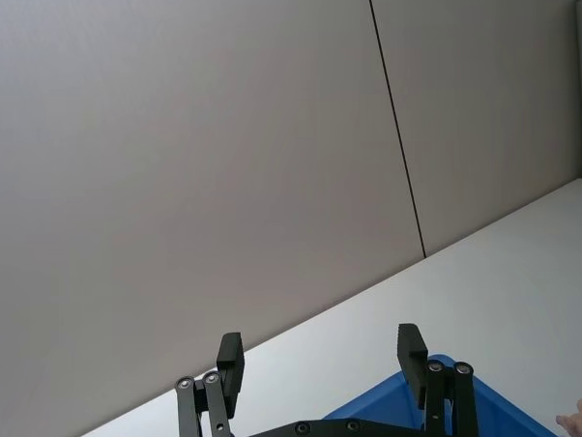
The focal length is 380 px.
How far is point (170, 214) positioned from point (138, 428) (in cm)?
27.5

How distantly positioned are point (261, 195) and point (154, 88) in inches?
7.65

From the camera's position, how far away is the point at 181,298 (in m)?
0.525

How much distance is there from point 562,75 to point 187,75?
2.339 ft

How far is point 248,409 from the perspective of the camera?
0.467 metres

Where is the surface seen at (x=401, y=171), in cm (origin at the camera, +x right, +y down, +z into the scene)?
(18.3, -7.7, 62.5)

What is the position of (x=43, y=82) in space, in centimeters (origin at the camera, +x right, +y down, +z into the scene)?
(-27.6, -15.1, 42.4)

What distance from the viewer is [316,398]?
454 mm

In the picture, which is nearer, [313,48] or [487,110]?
[313,48]

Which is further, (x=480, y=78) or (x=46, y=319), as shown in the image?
(x=480, y=78)

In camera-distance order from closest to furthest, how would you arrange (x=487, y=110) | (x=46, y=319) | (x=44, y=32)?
(x=44, y=32) < (x=46, y=319) < (x=487, y=110)

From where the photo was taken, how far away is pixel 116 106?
45.5 centimetres

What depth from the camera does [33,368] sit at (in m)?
0.468

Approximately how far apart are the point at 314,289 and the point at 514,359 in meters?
0.284

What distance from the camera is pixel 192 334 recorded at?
540mm

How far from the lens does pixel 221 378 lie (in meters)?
0.156

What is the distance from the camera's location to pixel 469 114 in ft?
2.155

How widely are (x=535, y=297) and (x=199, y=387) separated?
0.512 meters

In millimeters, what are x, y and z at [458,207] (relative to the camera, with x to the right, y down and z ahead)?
(307, -20, 688)

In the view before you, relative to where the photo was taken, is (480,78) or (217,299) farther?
(480,78)

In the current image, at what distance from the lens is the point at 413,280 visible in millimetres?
622

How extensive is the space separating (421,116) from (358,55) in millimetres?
149

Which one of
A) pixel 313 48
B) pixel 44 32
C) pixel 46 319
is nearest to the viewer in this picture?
pixel 44 32
